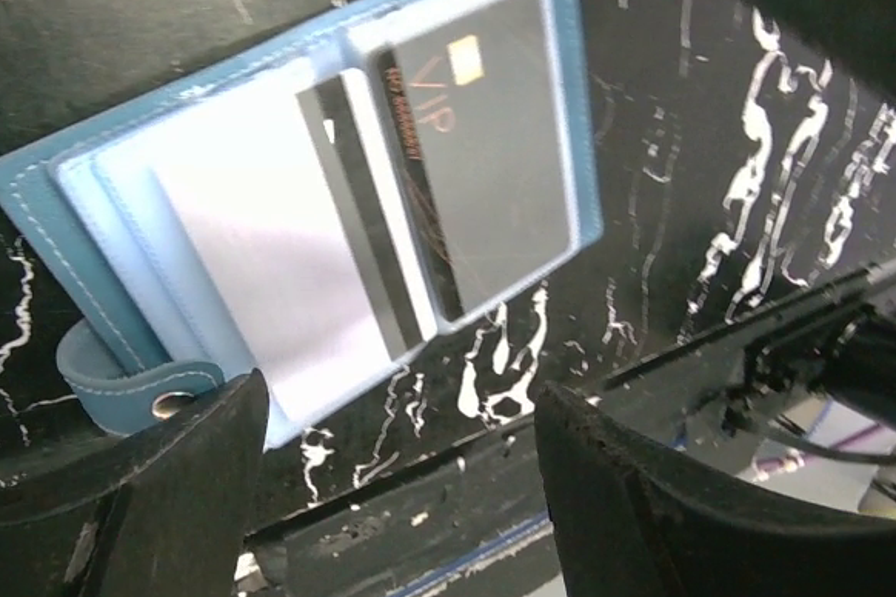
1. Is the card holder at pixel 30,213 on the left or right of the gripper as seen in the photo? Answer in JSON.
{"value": "left"}
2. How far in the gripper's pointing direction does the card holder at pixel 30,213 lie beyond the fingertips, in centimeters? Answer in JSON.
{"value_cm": 1.3}
